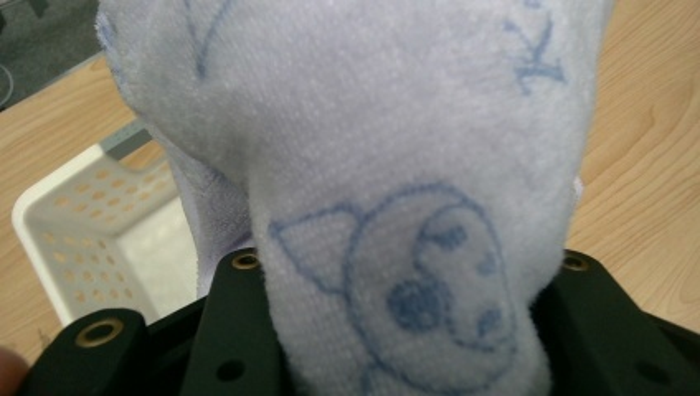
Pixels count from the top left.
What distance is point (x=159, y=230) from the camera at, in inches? It's 11.5 in away.
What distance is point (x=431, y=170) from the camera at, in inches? It's 2.1 in away.
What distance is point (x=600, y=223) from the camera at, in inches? It's 11.7 in away.
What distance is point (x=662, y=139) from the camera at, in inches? It's 12.4 in away.
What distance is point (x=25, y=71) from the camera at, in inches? It's 43.6 in away.
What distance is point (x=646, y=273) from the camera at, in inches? It's 11.3 in away.
